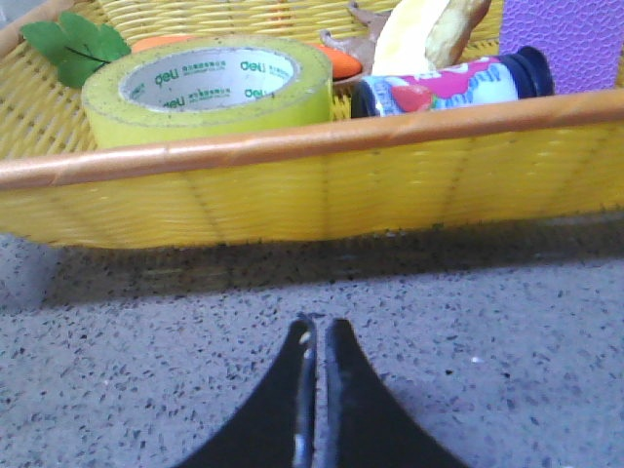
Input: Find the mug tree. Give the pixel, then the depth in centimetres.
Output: Not found.
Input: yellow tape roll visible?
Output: Yes.
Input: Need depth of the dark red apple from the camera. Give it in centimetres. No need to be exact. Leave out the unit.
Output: Dark red apple not found.
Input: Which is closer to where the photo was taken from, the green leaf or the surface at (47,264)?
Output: surface at (47,264)
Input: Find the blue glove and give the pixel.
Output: Not in this picture.
